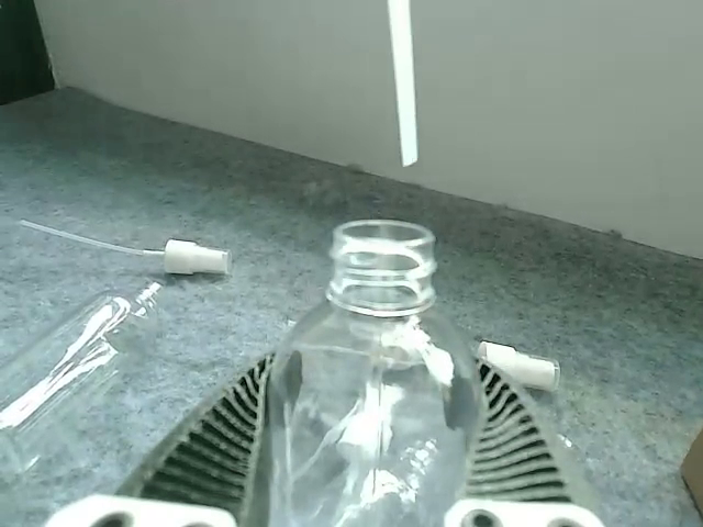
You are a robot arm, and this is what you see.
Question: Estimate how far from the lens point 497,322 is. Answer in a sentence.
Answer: From where the picture was taken, point 497,322 is about 31.7 cm away.

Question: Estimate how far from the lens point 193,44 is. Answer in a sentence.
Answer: From where the picture was taken, point 193,44 is about 51.1 cm away.

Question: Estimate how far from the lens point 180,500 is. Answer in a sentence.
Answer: From where the picture was taken, point 180,500 is about 7.8 cm away.

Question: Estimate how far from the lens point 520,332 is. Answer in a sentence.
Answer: From where the picture was taken, point 520,332 is about 31.0 cm away.

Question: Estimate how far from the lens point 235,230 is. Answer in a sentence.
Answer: From where the picture was taken, point 235,230 is about 39.0 cm away.

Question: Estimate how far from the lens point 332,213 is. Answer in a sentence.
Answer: From where the picture was taken, point 332,213 is about 42.1 cm away.

